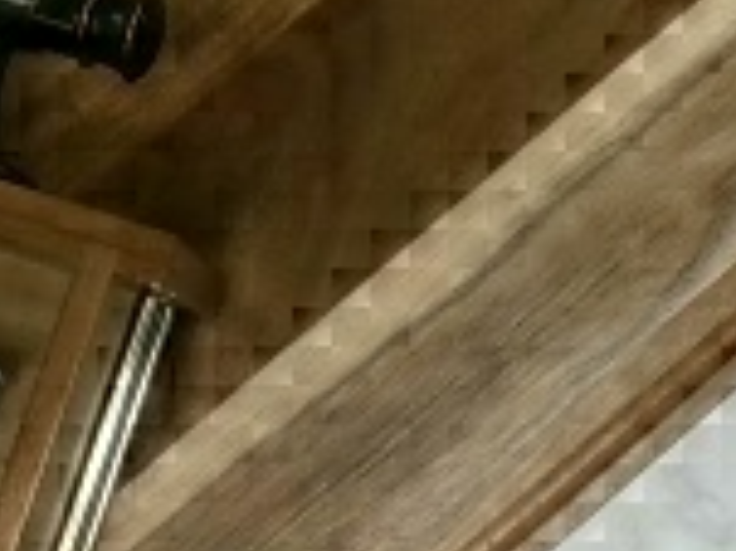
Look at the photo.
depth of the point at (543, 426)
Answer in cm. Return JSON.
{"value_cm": 42.5}
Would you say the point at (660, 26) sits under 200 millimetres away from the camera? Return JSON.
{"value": false}
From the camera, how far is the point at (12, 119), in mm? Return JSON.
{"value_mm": 438}
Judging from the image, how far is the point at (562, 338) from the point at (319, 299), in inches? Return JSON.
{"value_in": 2.7}
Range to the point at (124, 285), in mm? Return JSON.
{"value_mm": 340}
